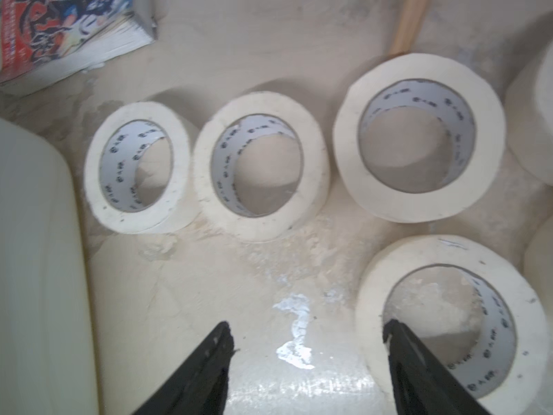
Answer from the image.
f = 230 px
### Approaching the masking tape roll seen at (143, 123) to sweep it apart from the removed roll seen at (260, 114): come at it from the right or left, in camera terms?
[1] left [2] right
[2] right

### A bar sliding in from the left side of the image would reach which one last, the removed roll seen at (260, 114) or the masking tape roll seen at (143, 123)?
[1] the removed roll [2] the masking tape roll
[1] the removed roll

